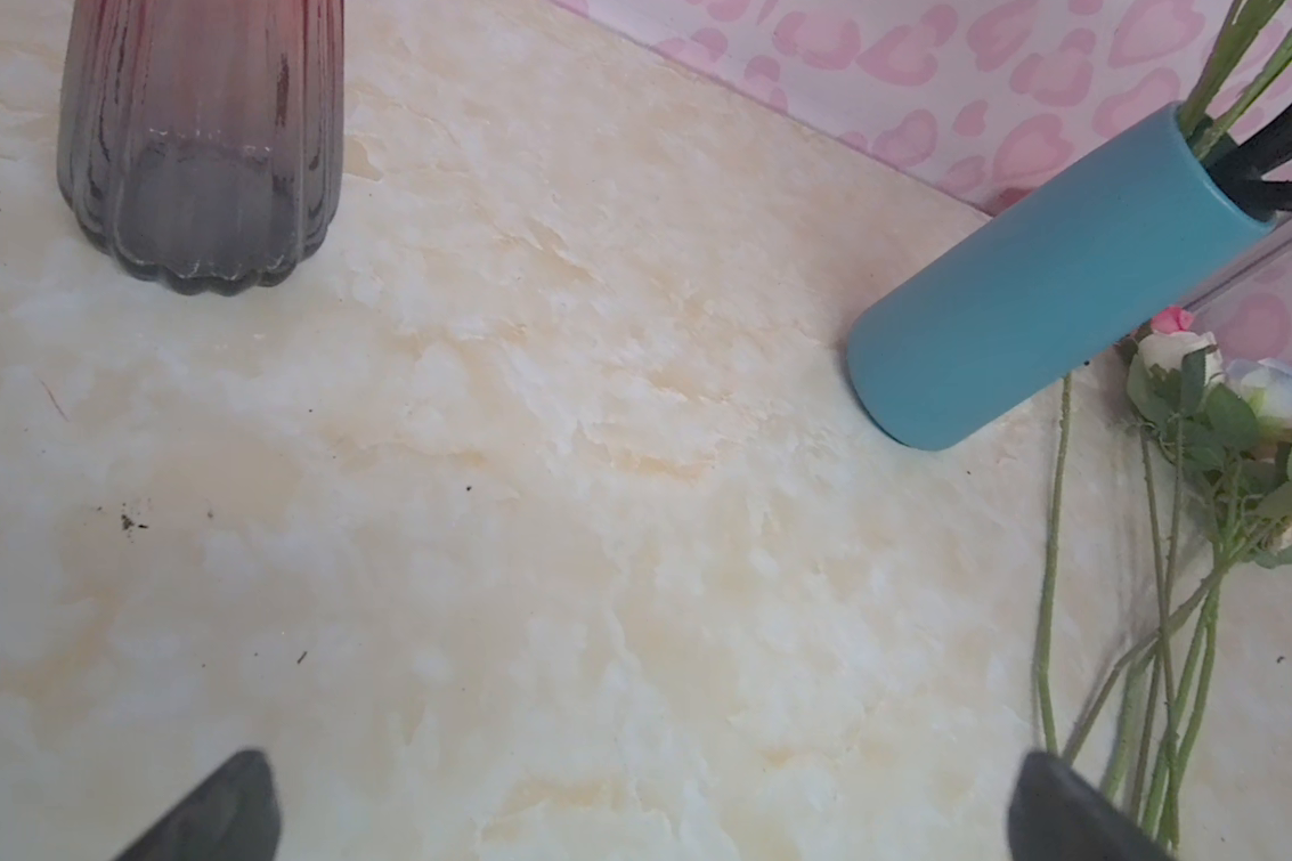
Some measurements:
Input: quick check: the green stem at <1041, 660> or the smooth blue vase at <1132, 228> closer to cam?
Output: The smooth blue vase.
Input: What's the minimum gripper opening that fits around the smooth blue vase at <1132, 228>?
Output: Approximately 8.5 cm.
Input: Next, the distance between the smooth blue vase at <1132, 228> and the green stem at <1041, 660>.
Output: Approximately 23.7 cm.
